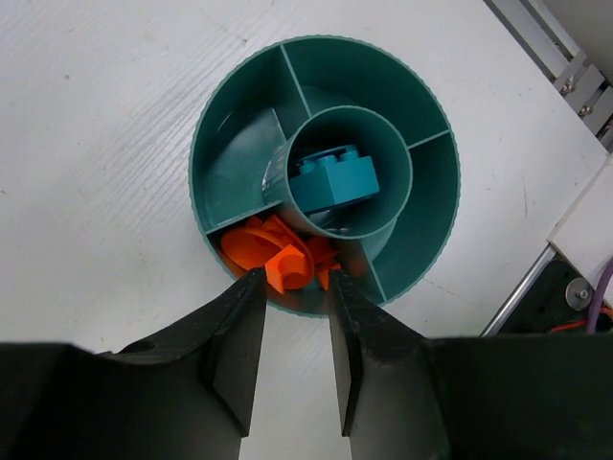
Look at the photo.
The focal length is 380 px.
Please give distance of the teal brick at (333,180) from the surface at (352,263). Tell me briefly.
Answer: Somewhere around 2.5 inches.
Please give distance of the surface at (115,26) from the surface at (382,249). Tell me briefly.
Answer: Somewhere around 9.6 inches.
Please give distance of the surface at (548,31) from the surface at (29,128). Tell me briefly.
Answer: Somewhere around 17.6 inches.
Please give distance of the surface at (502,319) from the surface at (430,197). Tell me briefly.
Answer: Somewhere around 6.4 inches.
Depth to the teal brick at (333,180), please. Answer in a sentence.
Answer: The camera is 7.0 inches from the teal brick at (333,180).
